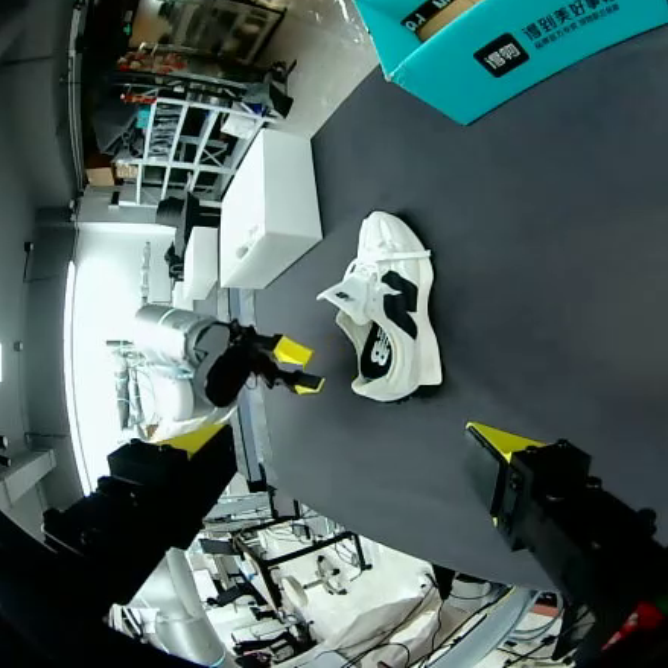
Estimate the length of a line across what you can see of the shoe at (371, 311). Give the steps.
Real size ≈ 14.0 cm
Edges: (339, 324), (429, 289)
Apparent size = √((429 − 339)² + (324 − 289)²) = 97 px
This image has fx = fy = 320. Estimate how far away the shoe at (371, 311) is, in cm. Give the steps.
Depth = focal length × real size / apparent size = 320 × 14.0 / 97 = 46.2 cm
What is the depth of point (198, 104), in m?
2.553
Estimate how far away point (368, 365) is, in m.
0.443
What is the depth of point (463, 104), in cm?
34.4
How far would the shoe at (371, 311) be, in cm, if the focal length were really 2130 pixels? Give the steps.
Depth = focal length × real size / apparent size = 2130 × 14.0 / 97 = 307.4 cm
